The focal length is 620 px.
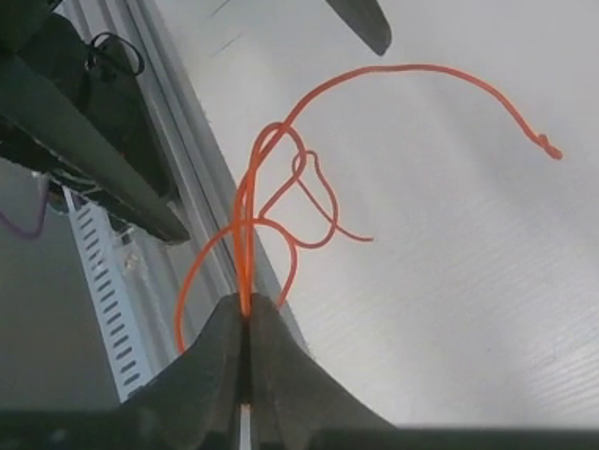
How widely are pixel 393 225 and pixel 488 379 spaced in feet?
0.375

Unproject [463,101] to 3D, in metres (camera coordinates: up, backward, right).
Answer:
(0.082, -0.418, 0.108)

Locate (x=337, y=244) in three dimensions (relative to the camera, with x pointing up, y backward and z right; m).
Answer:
(-0.013, -0.432, 0.027)

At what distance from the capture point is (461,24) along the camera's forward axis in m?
0.433

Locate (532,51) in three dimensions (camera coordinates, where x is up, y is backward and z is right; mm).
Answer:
(111, -405, 148)

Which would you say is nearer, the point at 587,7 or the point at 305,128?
the point at 587,7

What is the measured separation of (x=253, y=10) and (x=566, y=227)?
12.29 inches

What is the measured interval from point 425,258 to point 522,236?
5.9 cm

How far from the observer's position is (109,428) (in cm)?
3.3

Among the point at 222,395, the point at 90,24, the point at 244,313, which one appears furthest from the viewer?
the point at 90,24

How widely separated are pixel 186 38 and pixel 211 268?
0.730 feet

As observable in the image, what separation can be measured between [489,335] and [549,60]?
17.6 centimetres

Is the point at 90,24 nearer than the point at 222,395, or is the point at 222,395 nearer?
the point at 222,395

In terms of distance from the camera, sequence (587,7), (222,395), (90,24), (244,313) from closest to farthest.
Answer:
(222,395) → (244,313) → (587,7) → (90,24)

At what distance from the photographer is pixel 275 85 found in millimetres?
496

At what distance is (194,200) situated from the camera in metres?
0.506

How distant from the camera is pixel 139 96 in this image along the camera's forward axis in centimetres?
56.3

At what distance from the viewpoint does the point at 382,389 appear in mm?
391

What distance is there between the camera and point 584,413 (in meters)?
0.340

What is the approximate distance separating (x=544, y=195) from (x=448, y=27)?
0.458 ft

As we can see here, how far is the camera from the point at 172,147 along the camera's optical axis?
1.749 ft

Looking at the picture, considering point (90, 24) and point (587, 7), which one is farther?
point (90, 24)

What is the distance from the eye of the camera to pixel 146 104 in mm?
562
